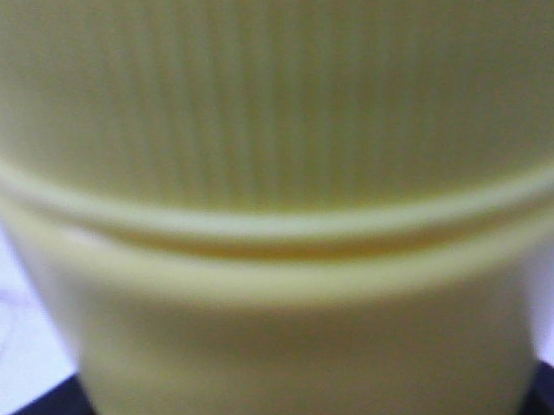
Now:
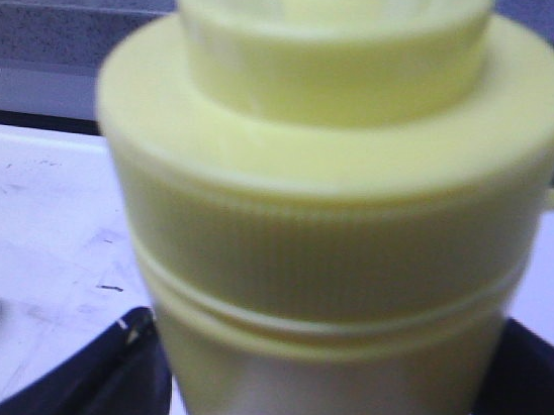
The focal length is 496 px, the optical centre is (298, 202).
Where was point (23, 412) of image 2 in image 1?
on the gripper
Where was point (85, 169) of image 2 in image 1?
hidden
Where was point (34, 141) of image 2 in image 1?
out of view
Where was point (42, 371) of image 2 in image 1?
[20, 343]
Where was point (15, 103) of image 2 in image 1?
out of view
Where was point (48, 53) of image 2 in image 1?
out of view
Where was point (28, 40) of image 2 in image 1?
out of view
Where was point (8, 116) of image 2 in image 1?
out of view
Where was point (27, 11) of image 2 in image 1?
out of view
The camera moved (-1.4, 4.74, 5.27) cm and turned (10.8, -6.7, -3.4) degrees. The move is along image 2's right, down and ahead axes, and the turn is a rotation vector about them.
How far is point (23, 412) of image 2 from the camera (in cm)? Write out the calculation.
In image 1: it moves with the camera, so can't triangulate
Estimated depth ≈ 7.2 cm
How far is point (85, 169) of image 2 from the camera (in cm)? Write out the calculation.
In image 1: hidden, so can't triangulate
Estimated depth ≈ 34.1 cm
